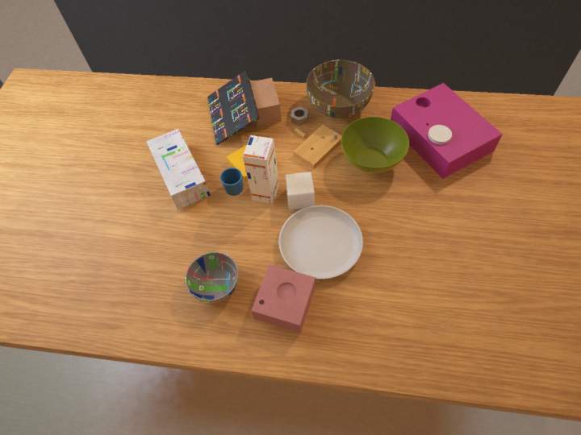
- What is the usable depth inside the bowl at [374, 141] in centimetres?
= 5.8
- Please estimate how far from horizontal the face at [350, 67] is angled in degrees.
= 83
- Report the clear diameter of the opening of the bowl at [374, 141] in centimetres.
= 13.7
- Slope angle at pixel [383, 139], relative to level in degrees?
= 49
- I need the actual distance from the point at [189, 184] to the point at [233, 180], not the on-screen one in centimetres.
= 10.2
